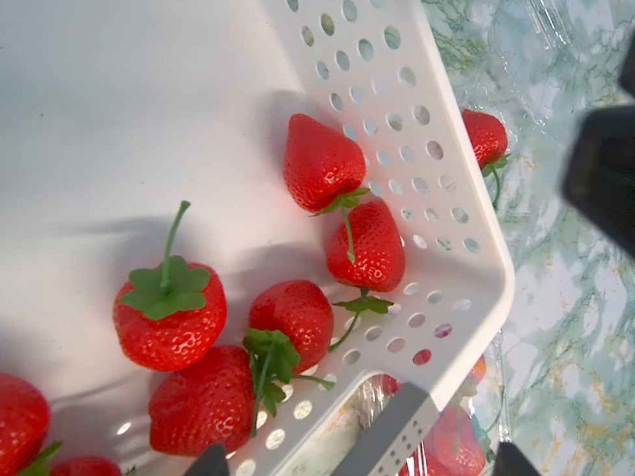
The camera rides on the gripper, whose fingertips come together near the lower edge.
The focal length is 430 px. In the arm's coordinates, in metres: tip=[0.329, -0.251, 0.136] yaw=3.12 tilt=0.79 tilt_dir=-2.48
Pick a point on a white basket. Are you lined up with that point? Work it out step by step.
White basket: pixel (11, 57)
Spot straight below the gripper: (205, 360)
Gap right in the image ≈ -0.059 m
Gap up in the image ≈ 0.104 m
Image right, in the arm's axes = (cos(yaw), sin(yaw)) = (cos(3.12), sin(3.12)) = (-1.000, 0.022)
Image up, in the arm's axes = (-sin(yaw), cos(yaw)) = (-0.022, -1.000)
Move = gap right × image right + gap up × image up = -0.059 × (-1.000, 0.022) + 0.104 × (-0.022, -1.000) = (0.057, -0.105) m
New position = tip + move = (0.329, -0.251) + (0.057, -0.105) = (0.386, -0.356) m
Distance to move = √(0.057² + (-0.105)²) = 0.119 m
Lined up (within 0.02 m)? 0.119 ≥ 0.02, so no
